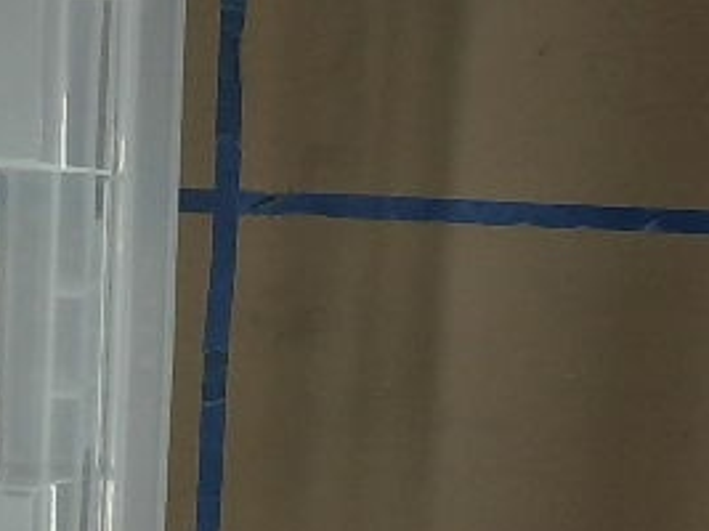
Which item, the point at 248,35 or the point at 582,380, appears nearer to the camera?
the point at 248,35

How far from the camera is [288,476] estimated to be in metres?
0.522

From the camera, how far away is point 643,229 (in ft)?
1.716

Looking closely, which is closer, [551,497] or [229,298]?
[229,298]

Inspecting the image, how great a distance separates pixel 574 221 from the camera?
518 mm

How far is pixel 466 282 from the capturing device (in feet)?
1.695

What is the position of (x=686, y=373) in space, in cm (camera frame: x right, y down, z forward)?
(13.9, 4.5, 53.8)

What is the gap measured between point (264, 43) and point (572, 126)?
0.426 ft

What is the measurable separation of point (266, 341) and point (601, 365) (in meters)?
0.142

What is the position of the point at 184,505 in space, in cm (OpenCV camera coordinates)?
(-7.2, 10.1, 51.9)

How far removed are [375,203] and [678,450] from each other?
0.171m

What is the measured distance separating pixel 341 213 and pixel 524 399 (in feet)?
0.368

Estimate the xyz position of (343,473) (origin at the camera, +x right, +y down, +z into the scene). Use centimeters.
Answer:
(-0.5, 8.8, 52.6)

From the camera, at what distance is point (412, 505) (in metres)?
0.533

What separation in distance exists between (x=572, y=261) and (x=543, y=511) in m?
0.109

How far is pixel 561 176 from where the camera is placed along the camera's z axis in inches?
20.21

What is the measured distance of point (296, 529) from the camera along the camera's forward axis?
52.8 cm

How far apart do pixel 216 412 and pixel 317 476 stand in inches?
2.02

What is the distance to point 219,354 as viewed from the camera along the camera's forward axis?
0.508 m

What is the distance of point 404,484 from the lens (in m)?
0.531
